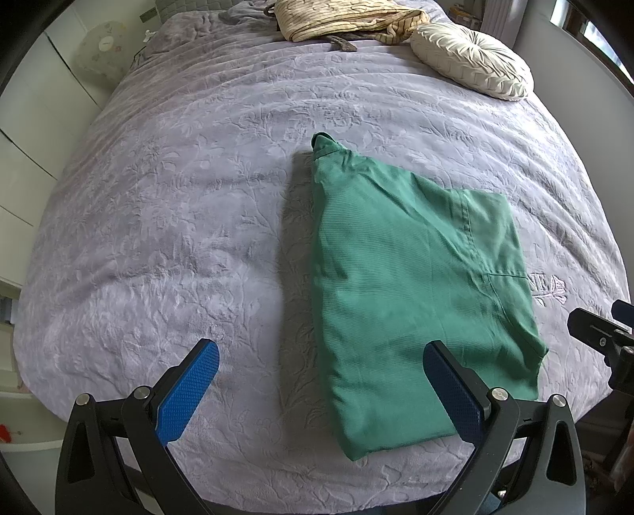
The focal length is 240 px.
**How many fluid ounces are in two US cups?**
16 fluid ounces

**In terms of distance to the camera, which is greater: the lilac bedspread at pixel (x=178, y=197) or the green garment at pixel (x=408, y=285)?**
the lilac bedspread

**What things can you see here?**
A bed with a pale lilac cover, folded green cloth, round cushion, yellowish fabric, fan, cabinets, gripper jaws

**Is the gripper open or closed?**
Open

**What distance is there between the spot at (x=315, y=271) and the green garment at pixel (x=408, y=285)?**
about 9.9 cm

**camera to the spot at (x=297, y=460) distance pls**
about 22.4 cm

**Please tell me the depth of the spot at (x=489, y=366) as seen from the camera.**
about 19.4 cm

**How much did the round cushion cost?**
I can't tell its price from a photo.

